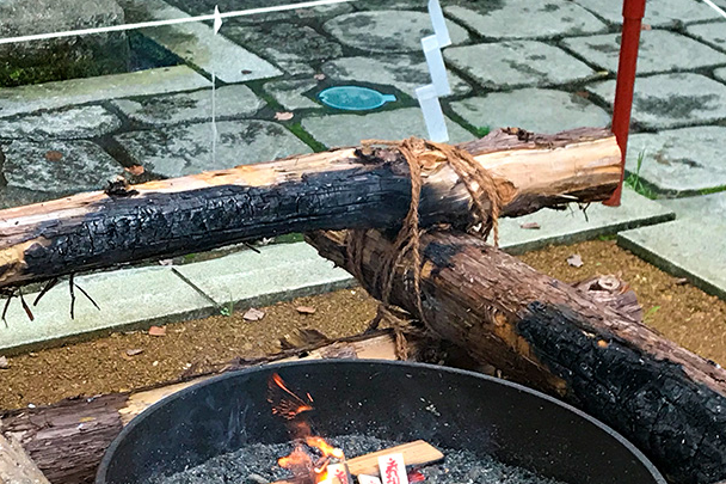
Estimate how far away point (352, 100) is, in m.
5.81
